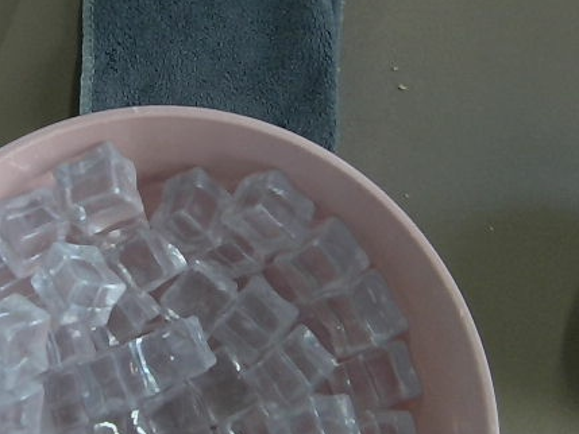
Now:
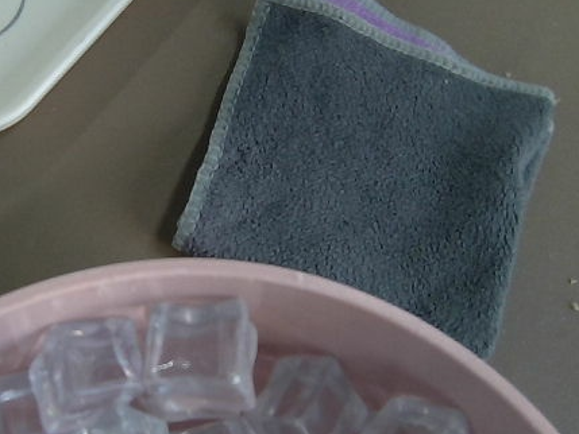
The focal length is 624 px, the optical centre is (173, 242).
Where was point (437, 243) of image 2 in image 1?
[277, 73]
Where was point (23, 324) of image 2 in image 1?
out of view
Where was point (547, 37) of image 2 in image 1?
out of view
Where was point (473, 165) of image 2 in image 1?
[287, 5]
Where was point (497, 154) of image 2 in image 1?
out of view
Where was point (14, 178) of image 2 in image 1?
out of view
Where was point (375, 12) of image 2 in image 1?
out of view
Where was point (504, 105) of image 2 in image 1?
out of view
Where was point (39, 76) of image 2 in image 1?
out of view
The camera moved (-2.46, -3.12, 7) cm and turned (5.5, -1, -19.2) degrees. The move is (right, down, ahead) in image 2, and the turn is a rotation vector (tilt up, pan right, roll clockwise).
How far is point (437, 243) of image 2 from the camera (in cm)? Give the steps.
In image 1: (277, 73)
Lens distortion: small
Without the rotation = (277, 73) rotated by (-5.5, 1, 19.2) degrees = (325, 179)
Disparity in x = 325 - 437 = -112 px
Pixels from centre = 325 - 173 = 152 px
Depth = (focal length * move right - pixels from centre * move ahead) / disparity = (624 * (-2.46) - 152 * 7) / (-112) = (-1535.04 - 1064) / (-112) = -2599.04 / (-112) = 23.2 cm
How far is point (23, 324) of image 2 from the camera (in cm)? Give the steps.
In image 1: out of view, so can't triangulate
Depth by eye: about 13.7 cm
